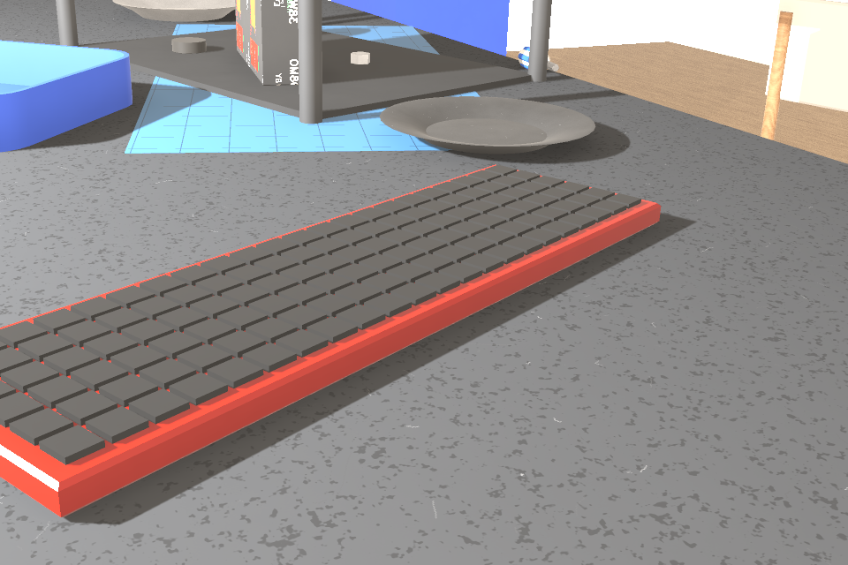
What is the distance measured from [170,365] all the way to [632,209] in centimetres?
33.2

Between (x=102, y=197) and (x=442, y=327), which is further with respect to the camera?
(x=102, y=197)

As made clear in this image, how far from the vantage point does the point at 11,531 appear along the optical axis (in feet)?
1.14

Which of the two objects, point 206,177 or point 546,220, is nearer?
point 546,220

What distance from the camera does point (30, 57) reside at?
0.97 meters

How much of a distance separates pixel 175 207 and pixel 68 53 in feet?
1.22

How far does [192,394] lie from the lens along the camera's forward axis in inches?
15.91

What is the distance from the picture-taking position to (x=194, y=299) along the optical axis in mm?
490

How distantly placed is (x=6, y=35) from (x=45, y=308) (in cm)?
86.1

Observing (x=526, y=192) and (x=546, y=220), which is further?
(x=526, y=192)

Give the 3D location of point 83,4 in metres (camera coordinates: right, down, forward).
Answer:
(-0.497, -0.405, 1.525)

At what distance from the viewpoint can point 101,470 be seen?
14.22 inches

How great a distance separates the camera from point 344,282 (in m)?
0.52

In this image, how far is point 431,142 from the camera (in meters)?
0.83

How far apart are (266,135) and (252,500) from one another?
52.2cm

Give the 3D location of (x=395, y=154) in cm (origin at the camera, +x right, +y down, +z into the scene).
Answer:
(-2.2, -9.8, 80.5)

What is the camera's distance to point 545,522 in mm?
362
